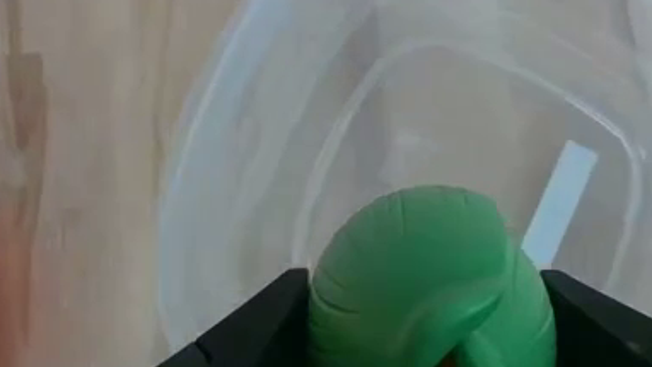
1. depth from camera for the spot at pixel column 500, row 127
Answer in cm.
Around 18.8 cm.
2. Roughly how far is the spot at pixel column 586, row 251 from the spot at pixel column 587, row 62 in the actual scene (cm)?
Around 6.8 cm.
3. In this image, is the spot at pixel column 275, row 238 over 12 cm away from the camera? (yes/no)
Yes.
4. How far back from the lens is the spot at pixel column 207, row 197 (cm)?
Around 18.3 cm.
